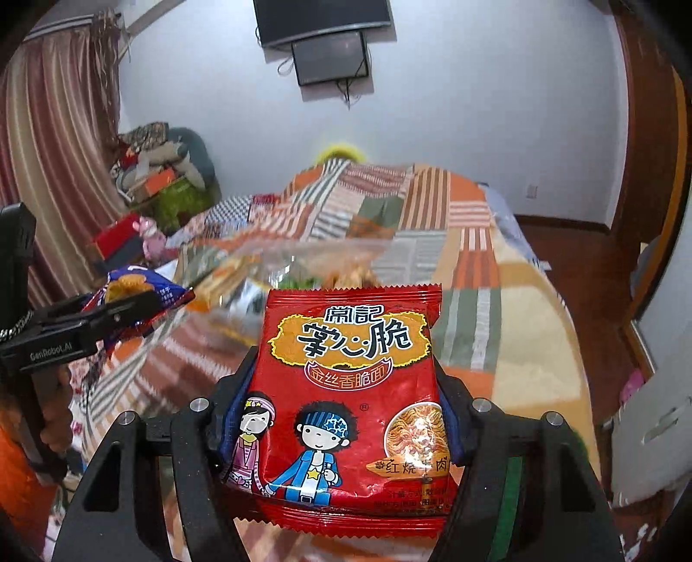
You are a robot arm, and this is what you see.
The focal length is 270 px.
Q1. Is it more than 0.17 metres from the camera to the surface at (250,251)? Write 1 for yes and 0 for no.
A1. 1

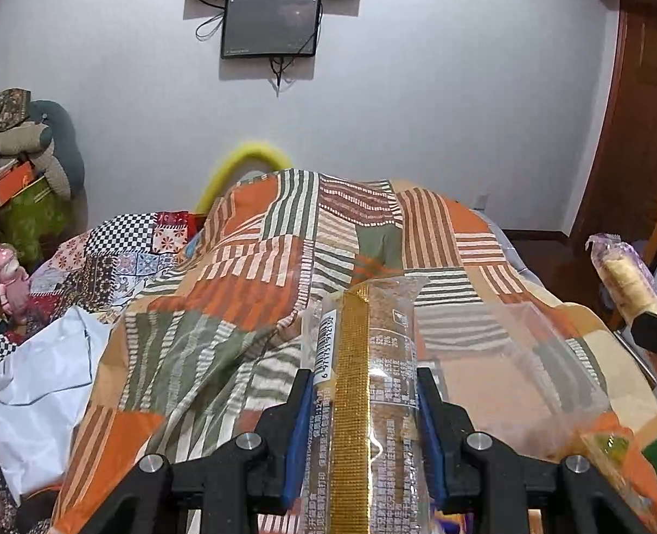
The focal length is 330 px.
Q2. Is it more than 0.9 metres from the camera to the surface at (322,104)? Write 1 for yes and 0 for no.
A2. 1

